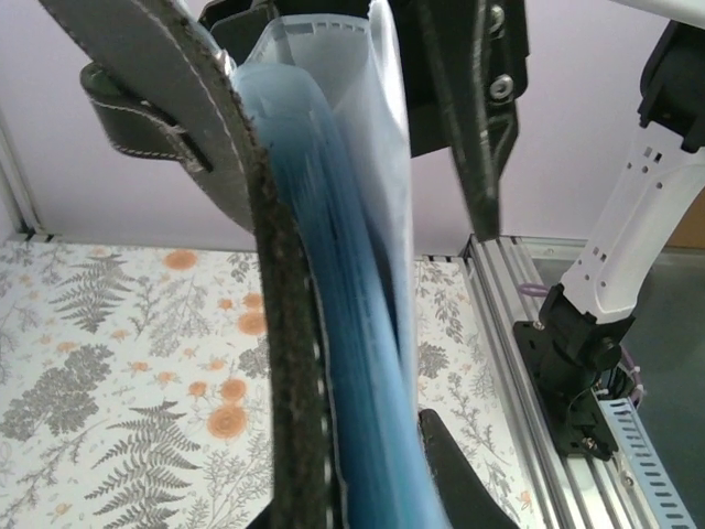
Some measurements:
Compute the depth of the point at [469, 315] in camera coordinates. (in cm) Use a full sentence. The picture puts the point at [469, 315] at a depth of 67.7 cm.
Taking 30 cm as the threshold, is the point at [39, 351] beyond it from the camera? Yes
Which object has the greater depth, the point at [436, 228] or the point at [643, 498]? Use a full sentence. Measured from the camera, the farther of the point at [436, 228] and the point at [643, 498] is the point at [436, 228].
